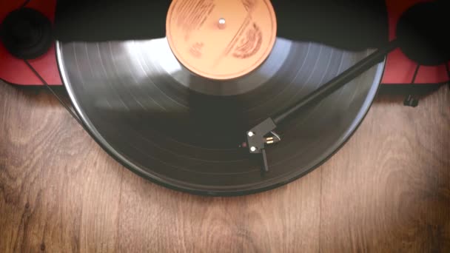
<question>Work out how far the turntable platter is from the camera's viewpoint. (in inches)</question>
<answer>23.7</answer>
